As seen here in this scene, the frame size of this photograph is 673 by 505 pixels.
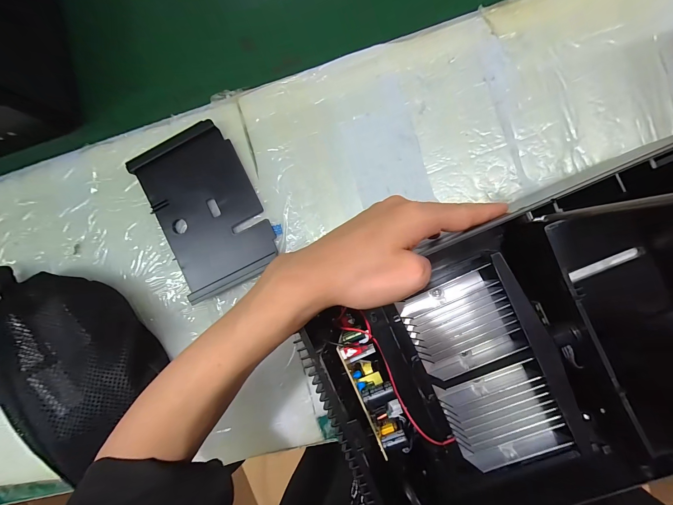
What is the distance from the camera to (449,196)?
32.3 cm

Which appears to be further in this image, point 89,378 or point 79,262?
point 79,262

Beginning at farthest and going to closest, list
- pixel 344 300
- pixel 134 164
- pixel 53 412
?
pixel 134 164 → pixel 53 412 → pixel 344 300

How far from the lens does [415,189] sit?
328mm

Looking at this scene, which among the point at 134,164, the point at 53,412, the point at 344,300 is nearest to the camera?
the point at 344,300

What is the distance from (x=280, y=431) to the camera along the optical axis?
35.3 cm

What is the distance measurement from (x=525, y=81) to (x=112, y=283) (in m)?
0.524

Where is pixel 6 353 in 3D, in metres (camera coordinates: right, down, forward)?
(-0.350, 0.107, 0.309)

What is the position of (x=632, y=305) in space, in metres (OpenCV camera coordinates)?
(0.307, 0.054, 0.302)

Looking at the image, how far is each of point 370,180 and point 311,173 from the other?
68 millimetres

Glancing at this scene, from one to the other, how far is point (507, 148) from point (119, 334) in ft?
1.540

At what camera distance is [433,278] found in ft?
0.768

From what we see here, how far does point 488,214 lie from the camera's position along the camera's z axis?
0.670ft

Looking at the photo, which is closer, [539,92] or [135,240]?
[539,92]

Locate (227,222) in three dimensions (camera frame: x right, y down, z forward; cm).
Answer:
(-13.0, -3.6, 34.9)

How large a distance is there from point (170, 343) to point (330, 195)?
27.1cm

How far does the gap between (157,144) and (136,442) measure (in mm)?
308

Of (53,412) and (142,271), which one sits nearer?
(53,412)

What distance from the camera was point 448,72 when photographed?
320 millimetres

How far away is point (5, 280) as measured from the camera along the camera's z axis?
1.182 ft

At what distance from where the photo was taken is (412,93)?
1.065ft

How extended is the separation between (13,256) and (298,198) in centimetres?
38.4

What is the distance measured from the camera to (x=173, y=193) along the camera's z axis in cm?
35.7
